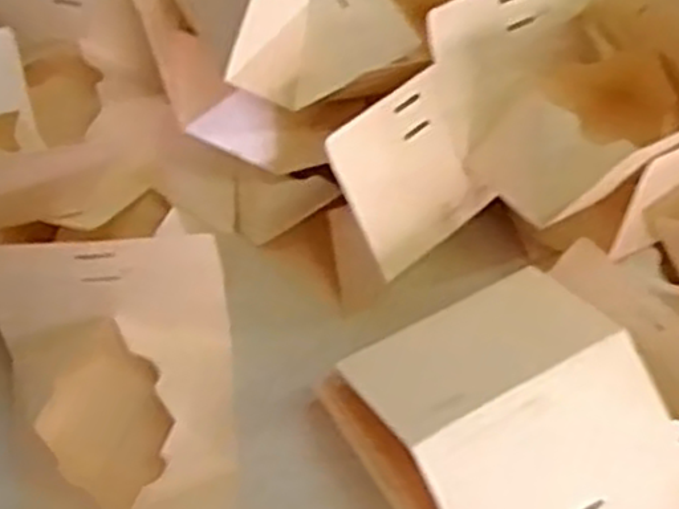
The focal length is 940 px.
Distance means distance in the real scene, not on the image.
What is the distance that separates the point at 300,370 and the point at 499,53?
226 mm

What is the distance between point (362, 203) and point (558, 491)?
0.184 meters

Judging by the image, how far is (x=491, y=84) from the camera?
1.863 feet

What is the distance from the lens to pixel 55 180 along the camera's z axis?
0.537 metres

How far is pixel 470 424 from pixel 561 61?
267mm

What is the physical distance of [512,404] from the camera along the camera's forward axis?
442 mm

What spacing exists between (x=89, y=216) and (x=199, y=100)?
10.3cm

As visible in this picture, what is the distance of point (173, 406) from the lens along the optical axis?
1.617ft

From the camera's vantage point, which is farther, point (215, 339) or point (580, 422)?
point (215, 339)

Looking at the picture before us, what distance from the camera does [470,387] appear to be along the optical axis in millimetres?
457

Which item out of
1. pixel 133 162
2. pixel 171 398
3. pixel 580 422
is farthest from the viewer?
pixel 133 162

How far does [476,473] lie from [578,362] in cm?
7.6

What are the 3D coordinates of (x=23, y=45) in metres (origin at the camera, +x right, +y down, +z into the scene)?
(-0.213, -0.141, 0.623)

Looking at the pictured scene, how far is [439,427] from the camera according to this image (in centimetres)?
44.0

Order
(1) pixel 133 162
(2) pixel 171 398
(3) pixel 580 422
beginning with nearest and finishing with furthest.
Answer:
(3) pixel 580 422
(2) pixel 171 398
(1) pixel 133 162

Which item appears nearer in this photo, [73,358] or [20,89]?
[73,358]

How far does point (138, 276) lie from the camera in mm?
485

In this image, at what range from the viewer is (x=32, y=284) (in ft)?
1.600

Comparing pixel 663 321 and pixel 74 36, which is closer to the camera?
pixel 663 321

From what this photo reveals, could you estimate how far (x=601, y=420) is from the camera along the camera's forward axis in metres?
0.453

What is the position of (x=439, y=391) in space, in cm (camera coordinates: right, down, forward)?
(4.8, 6.6, 45.6)

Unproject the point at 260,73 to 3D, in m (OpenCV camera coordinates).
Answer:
(-0.045, -0.104, 0.538)

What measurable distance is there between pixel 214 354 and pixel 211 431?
0.139 feet
